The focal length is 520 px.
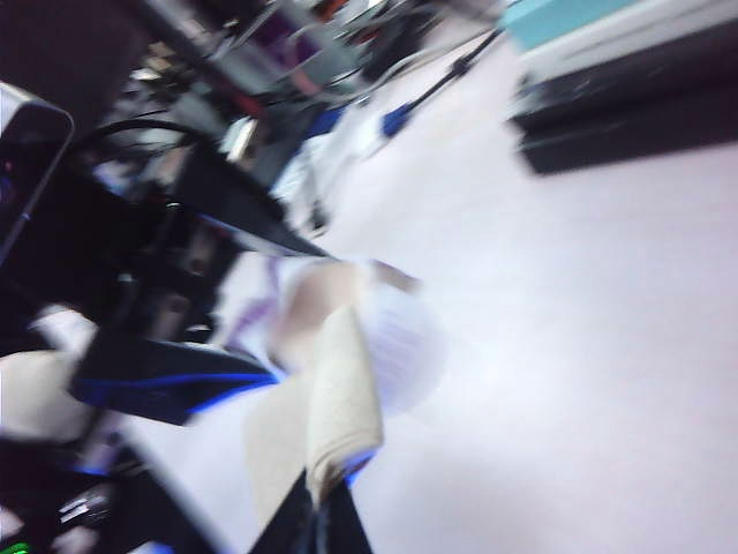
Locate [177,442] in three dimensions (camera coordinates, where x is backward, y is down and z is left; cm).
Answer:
(-58.8, 18.7, 22.2)

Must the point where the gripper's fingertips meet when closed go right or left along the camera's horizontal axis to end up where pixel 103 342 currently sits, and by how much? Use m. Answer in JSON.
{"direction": "left", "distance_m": 0.096}

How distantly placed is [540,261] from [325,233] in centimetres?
31.7

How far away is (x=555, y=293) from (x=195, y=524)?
372mm

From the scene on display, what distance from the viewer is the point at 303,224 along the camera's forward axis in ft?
2.168

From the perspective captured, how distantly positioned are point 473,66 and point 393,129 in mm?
108

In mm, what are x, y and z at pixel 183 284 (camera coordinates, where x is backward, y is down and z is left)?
(-236, 4, 86)

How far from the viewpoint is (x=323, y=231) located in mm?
604

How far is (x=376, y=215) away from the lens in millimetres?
528

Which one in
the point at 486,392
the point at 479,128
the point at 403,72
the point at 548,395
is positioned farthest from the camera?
the point at 403,72

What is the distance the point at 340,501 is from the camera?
3.37 inches

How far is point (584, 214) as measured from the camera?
0.321m

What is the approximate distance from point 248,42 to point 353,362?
83.9cm

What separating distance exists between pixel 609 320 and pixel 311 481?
0.222 m

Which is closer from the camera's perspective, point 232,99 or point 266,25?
point 266,25

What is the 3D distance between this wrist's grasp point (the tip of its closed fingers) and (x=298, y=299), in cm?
8.6

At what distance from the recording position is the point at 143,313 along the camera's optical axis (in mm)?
231

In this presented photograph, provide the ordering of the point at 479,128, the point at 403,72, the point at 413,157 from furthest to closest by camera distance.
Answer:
1. the point at 403,72
2. the point at 413,157
3. the point at 479,128

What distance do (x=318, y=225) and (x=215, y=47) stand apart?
0.463m

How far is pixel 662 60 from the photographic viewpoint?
27.2 centimetres

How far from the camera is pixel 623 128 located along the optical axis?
0.983 ft

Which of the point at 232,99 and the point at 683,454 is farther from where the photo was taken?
the point at 232,99

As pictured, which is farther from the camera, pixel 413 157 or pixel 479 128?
pixel 413 157

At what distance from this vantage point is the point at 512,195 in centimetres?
38.2

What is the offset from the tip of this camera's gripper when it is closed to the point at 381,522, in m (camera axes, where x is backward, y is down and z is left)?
(-0.211, 0.107, -0.012)

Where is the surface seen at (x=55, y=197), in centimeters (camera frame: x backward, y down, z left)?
(-22.5, -3.3, 13.6)

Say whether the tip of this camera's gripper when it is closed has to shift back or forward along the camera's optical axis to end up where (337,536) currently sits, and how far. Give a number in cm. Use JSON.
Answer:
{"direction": "back", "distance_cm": 1.7}
